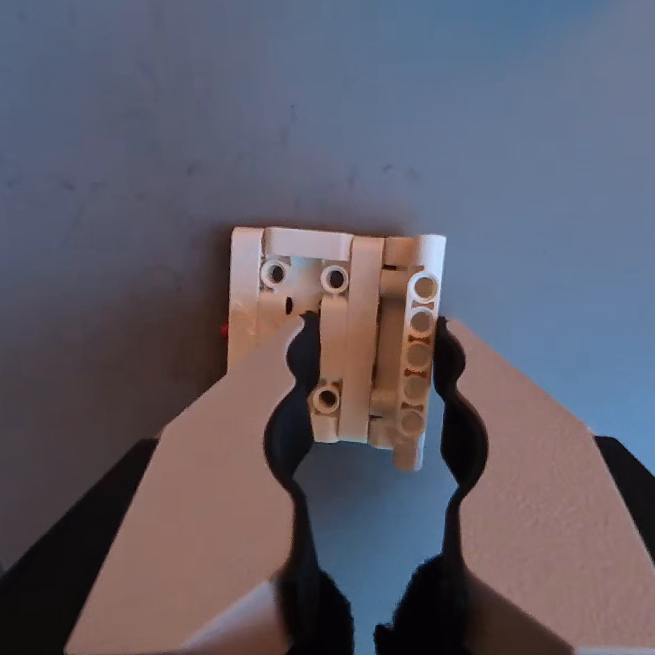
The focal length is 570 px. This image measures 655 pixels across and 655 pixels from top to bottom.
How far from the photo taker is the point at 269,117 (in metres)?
0.159

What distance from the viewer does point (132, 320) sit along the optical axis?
0.560ft

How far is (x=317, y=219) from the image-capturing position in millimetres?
158

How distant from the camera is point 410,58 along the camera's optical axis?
151 mm

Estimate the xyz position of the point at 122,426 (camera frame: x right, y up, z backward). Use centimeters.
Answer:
(-5.9, -3.1, -17.3)

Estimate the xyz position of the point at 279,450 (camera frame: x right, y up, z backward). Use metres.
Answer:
(-0.008, -0.022, -0.097)

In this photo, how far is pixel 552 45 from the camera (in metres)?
0.144

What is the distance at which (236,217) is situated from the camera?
0.163m

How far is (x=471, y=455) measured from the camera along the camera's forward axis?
0.099 meters

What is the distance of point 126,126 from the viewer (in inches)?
6.57

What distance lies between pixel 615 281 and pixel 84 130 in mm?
149

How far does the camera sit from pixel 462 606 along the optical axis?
0.235 feet

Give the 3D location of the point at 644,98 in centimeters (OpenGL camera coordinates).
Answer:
(8.0, 5.6, -14.0)

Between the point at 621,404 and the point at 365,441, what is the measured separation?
7.1 cm
